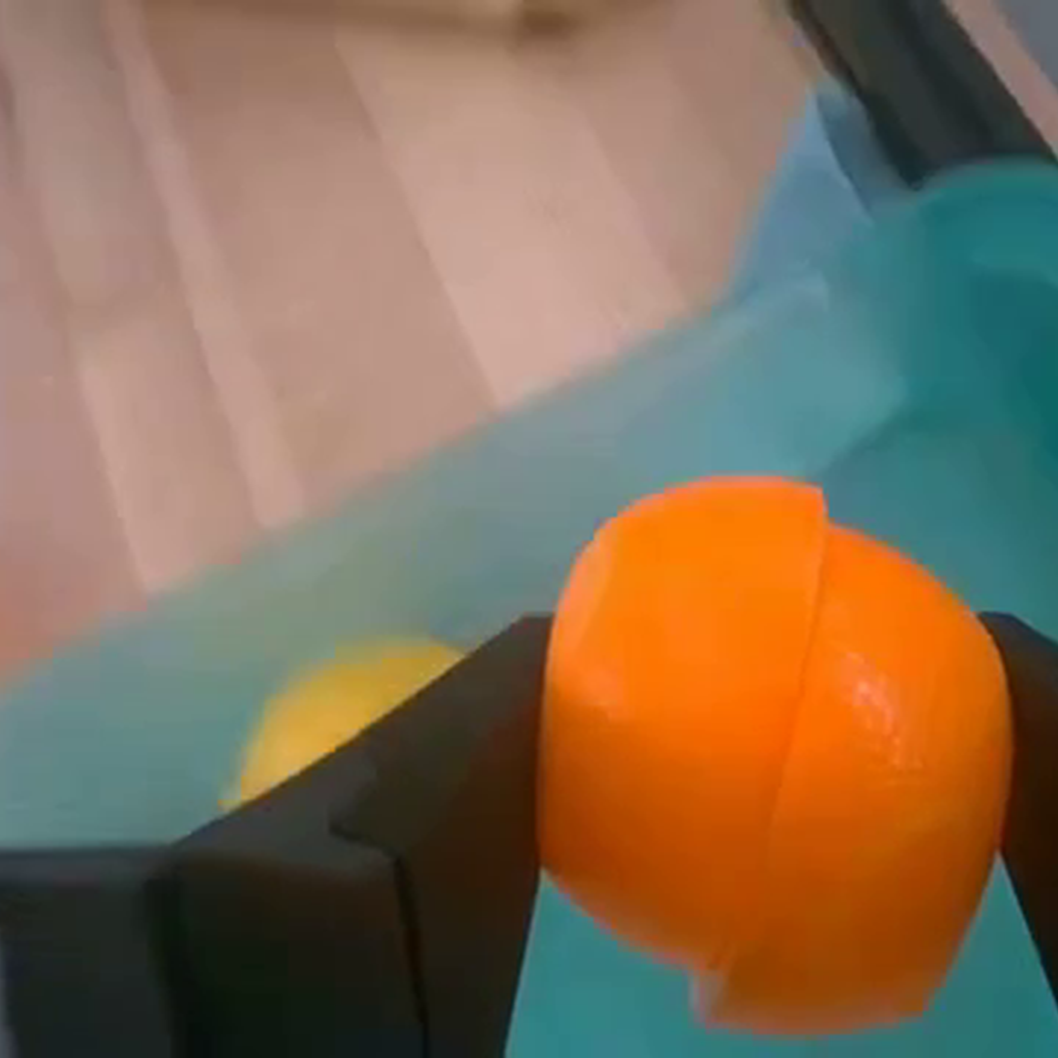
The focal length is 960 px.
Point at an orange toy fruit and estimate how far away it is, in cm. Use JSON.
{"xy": [774, 747], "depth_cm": 8.2}
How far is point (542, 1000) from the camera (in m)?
0.177
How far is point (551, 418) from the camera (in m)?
0.209
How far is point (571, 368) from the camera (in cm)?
21.0
